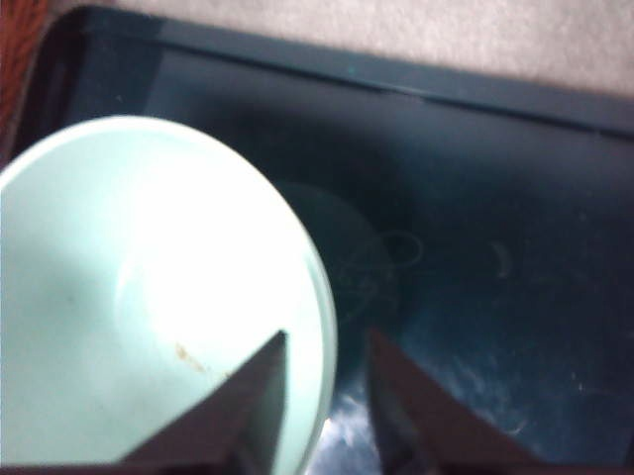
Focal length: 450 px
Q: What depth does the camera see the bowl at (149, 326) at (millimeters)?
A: 165 millimeters or so.
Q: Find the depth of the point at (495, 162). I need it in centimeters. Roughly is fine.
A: Depth: 15 centimeters.
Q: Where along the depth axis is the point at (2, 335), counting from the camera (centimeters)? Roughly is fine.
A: Close to 14 centimeters.
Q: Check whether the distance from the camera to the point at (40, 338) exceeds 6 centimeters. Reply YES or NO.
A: YES
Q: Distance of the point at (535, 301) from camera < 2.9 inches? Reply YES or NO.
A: NO
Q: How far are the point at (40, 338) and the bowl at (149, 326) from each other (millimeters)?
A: Around 34 millimeters, point to point.
